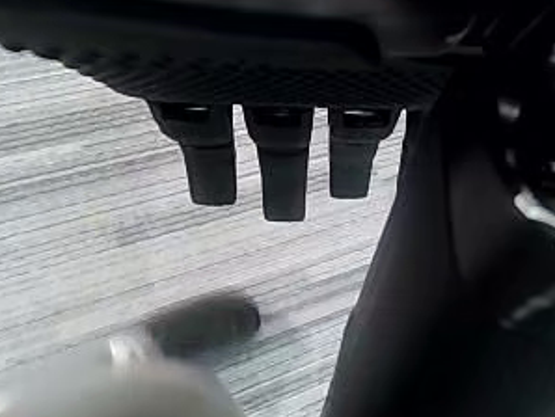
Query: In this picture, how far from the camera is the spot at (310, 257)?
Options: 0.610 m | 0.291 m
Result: 0.610 m
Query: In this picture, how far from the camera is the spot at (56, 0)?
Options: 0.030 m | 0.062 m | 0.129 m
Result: 0.062 m
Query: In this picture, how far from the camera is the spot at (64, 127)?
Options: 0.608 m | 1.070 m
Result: 0.608 m
